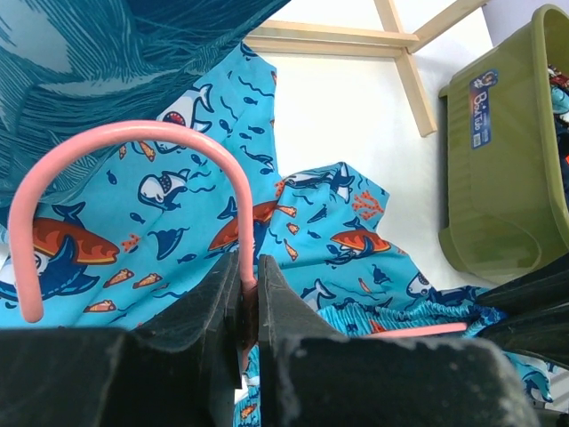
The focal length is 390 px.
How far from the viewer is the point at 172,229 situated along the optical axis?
343mm

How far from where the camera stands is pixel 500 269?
1.673 ft

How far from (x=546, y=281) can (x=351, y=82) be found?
1.346 ft

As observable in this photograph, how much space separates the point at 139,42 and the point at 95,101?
0.026 meters

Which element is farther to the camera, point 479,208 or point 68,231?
point 479,208

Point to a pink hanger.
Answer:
(123, 133)

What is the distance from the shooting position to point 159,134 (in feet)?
0.290

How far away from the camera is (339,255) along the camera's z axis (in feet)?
1.349

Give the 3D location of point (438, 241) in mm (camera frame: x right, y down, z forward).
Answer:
(220, 40, 562)

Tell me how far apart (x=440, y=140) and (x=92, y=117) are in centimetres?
61.1

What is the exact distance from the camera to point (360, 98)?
547 millimetres

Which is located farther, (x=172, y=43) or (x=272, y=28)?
(x=272, y=28)

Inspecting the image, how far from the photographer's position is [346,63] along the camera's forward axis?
1.800ft

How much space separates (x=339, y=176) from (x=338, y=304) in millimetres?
153

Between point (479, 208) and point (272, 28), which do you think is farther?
point (479, 208)

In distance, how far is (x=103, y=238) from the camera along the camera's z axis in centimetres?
30.3

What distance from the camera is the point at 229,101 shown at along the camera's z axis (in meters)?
0.396

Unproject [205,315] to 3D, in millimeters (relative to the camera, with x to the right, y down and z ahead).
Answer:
(-17, 22, 84)
